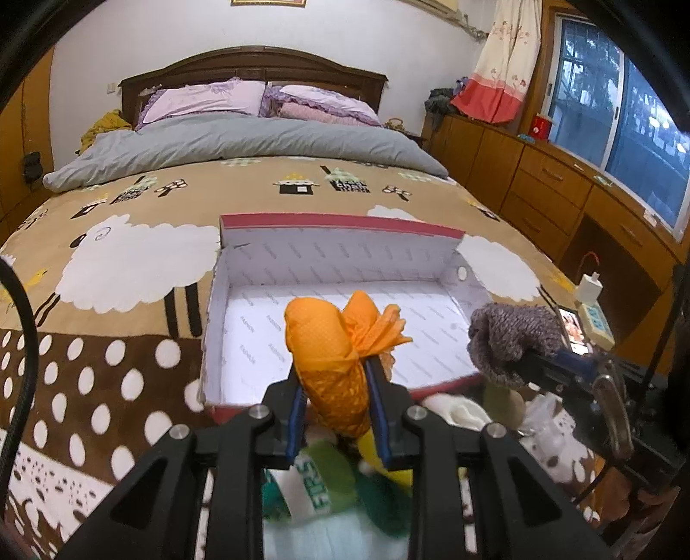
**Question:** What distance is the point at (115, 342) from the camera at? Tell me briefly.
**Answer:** Around 7.9 inches.

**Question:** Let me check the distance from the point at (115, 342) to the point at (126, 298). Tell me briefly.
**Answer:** Looks like 2.7 inches.

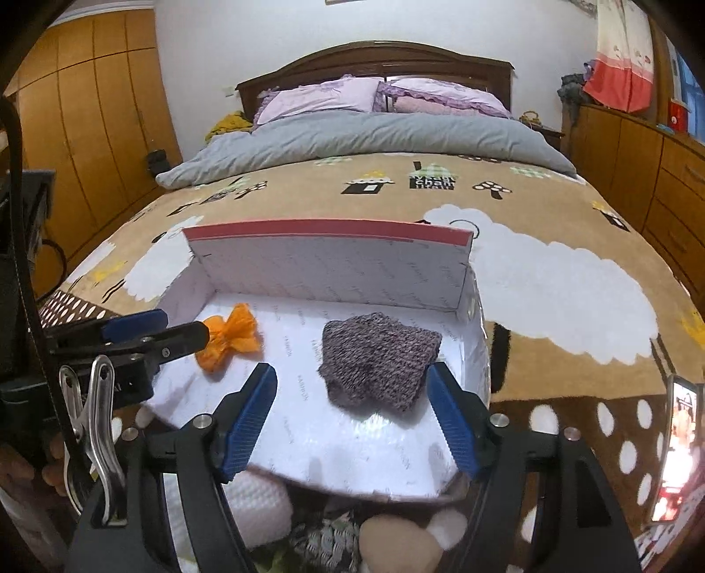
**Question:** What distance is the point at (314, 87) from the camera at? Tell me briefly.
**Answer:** Around 47.7 inches.

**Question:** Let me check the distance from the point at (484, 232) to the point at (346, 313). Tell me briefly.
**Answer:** Looks like 9.2 inches.

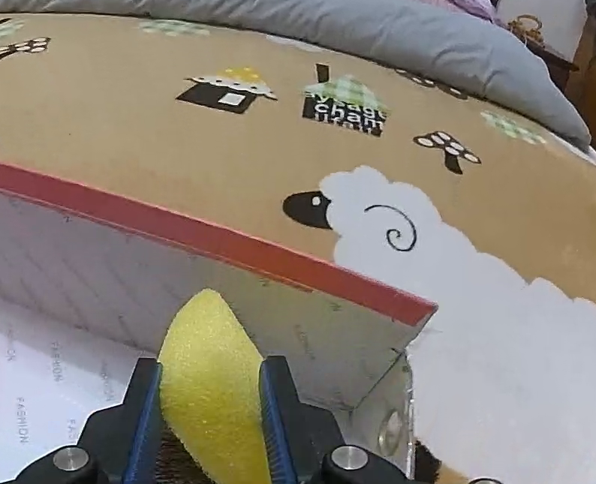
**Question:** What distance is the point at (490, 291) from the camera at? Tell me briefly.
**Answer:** Around 12.8 inches.

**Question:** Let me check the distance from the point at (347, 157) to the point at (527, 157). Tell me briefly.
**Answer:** Looks like 13.5 inches.

